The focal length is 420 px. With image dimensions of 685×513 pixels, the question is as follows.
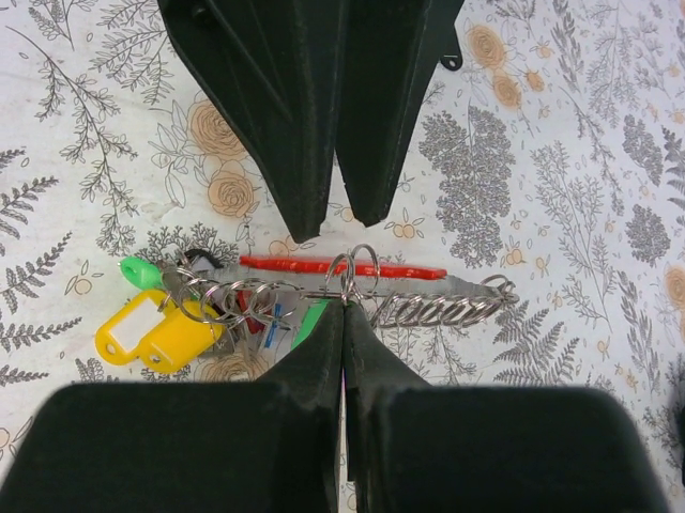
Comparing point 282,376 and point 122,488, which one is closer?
point 122,488

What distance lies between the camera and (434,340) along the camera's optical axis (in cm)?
27.6

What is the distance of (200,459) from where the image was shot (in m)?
0.030

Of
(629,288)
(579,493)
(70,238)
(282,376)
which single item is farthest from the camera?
(629,288)

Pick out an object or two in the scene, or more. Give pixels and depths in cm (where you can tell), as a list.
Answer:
- bright green oval tag [134,269]: 20.6 cm
- red curved strap [343,265]
- yellow tag [161,331]: 18.8 cm

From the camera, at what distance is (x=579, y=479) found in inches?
1.16

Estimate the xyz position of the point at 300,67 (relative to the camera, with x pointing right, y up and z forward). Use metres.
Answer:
(-0.011, 0.045, 0.097)

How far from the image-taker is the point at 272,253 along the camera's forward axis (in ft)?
0.800

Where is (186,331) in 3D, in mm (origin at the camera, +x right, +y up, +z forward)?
(-73, -32, 191)

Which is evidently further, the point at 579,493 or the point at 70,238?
the point at 70,238

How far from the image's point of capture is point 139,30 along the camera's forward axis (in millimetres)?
236

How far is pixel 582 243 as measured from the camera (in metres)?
0.348

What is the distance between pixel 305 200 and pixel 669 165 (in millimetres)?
461

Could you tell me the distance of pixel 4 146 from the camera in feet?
0.661

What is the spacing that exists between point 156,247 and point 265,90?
139 mm

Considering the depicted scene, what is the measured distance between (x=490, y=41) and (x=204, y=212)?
0.918 feet

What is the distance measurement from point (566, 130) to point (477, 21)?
12.1 centimetres

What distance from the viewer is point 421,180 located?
0.295 m
